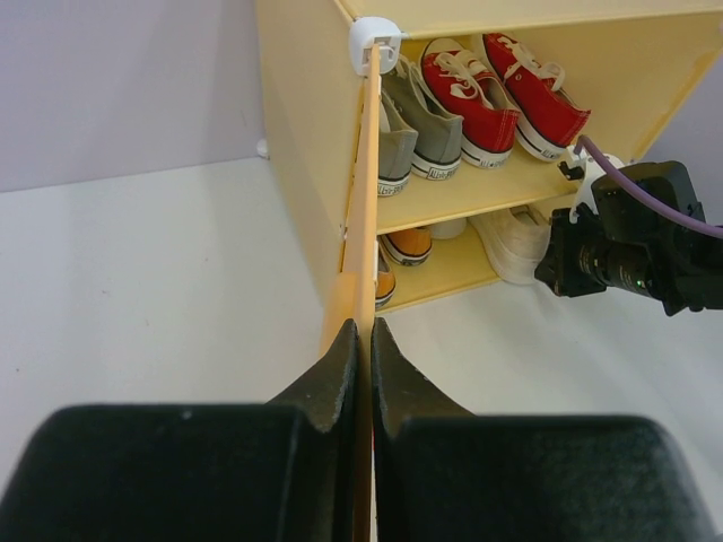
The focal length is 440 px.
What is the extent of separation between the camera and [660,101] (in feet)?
1.500

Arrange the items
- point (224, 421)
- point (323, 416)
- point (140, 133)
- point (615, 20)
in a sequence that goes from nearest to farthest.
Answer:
point (224, 421)
point (323, 416)
point (615, 20)
point (140, 133)

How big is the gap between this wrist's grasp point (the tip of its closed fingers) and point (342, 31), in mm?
225

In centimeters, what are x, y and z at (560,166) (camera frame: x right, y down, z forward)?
(21.4, -11.8, 48.8)

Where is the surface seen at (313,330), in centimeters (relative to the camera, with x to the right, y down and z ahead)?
(-6.7, 7.1, 55.0)

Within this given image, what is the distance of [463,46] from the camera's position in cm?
61.4

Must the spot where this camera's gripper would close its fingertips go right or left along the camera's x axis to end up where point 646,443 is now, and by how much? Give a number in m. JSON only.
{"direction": "right", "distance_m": 0.023}

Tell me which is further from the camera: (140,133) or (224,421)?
(140,133)

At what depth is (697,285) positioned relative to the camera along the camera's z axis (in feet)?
1.165

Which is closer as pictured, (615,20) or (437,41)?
(615,20)

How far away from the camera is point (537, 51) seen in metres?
0.565

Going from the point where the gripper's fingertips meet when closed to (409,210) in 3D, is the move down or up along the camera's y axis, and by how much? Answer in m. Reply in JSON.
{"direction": "up", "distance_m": 0.084}

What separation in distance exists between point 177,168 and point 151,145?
57 mm

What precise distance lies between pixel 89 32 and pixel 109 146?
160 millimetres

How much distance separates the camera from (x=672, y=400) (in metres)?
0.533

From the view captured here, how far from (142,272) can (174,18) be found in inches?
12.58

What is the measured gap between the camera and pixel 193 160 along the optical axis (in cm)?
70.1

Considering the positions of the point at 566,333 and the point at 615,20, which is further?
the point at 566,333

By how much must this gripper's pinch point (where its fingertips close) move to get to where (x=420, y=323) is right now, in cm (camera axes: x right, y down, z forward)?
(7.0, 4.6, 42.1)

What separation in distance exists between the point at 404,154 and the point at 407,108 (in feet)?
0.230

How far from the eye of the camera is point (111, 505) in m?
0.031

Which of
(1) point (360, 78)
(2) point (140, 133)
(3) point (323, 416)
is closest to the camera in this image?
(3) point (323, 416)

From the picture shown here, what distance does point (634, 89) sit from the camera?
0.475 metres

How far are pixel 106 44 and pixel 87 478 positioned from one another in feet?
2.149

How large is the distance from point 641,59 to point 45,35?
0.661m

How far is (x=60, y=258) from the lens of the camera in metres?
0.581

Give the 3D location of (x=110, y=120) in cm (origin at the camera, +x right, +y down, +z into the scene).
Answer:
(-35.6, -21.1, 60.7)
